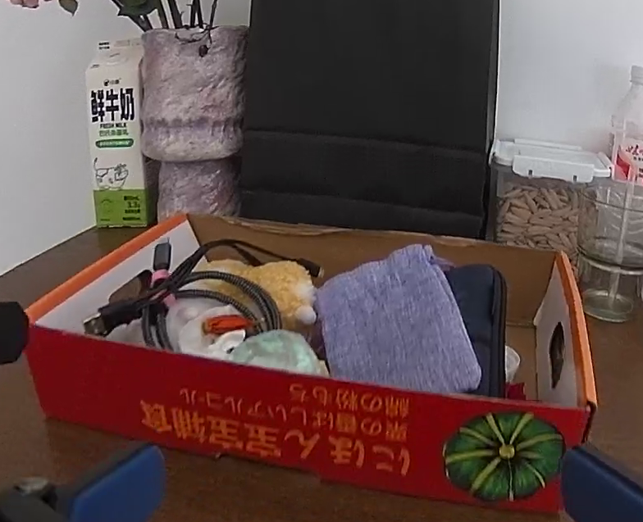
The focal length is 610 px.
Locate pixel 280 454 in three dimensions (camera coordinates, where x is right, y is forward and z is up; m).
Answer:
(-0.023, 0.313, -0.102)

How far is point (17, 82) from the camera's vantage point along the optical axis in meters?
0.848

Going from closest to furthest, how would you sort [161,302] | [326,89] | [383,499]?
1. [383,499]
2. [161,302]
3. [326,89]

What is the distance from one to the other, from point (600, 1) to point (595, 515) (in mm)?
615

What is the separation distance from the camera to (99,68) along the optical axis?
2.223 ft

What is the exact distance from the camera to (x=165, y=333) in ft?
1.200

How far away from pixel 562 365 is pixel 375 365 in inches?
4.49

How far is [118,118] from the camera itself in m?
0.694

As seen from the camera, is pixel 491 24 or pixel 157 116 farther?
pixel 157 116

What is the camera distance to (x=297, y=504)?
0.978 feet

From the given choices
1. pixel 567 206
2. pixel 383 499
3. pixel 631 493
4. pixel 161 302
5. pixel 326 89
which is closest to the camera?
pixel 631 493

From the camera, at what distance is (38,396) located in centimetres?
35.9

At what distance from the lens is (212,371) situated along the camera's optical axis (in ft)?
0.989

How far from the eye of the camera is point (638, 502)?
0.293ft

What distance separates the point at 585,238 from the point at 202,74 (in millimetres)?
417

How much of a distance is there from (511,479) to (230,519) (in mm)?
143

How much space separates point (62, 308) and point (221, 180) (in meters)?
0.337

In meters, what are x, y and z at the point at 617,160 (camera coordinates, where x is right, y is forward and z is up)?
(0.297, 0.563, 0.107)

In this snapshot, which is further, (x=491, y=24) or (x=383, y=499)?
(x=491, y=24)

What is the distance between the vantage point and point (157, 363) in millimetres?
311

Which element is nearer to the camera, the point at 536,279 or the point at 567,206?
the point at 536,279

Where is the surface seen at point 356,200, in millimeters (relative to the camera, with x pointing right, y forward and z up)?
(35, 614, 61)

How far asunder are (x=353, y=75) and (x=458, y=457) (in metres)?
0.406
